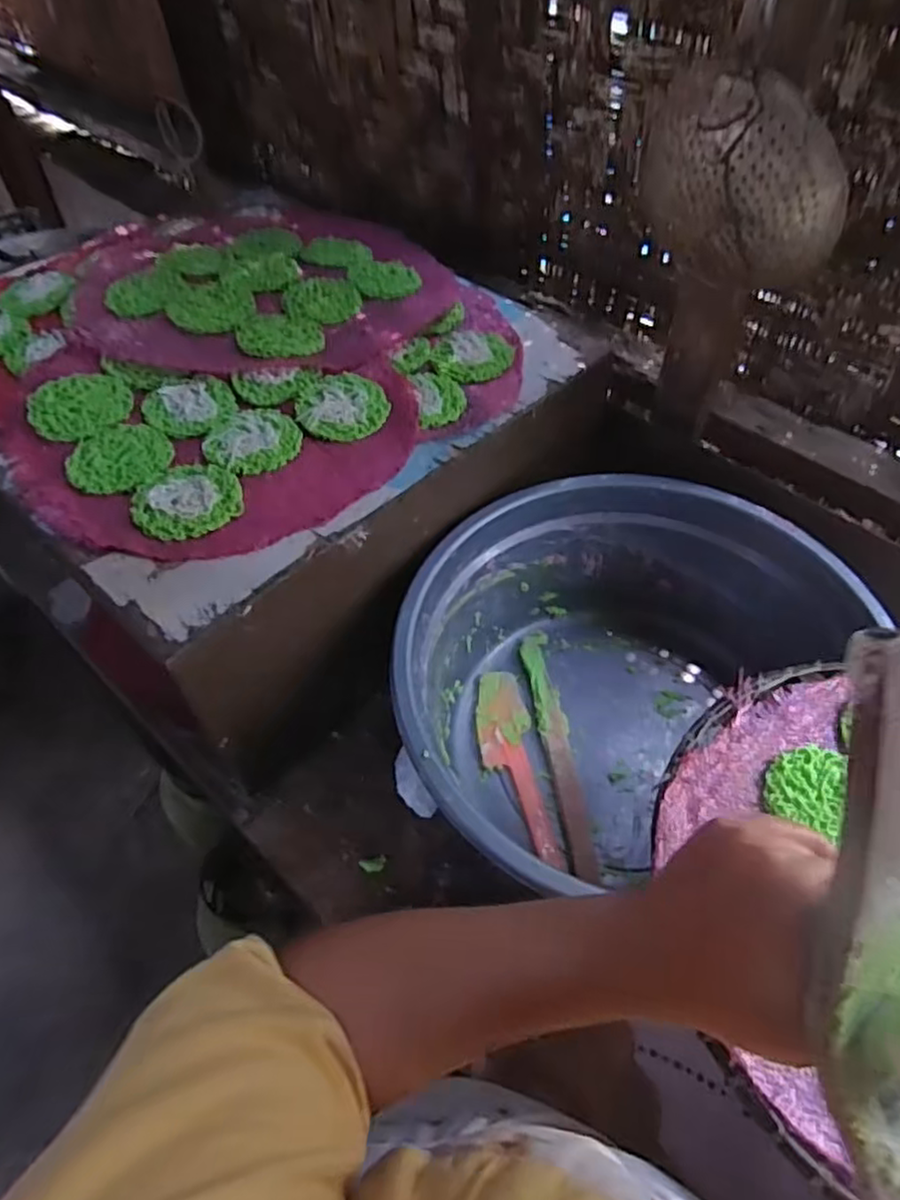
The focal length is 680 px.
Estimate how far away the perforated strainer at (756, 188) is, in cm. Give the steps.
Edge pixels: (745, 69), (747, 290)
True size ≈ 18.3 cm
Apparent size = √((747 − 745)² + (290 − 69)²) = 221 px
Distance from the camera = focal length × true size / apparent size = 680 × 18.3 / 221 = 56.3 cm
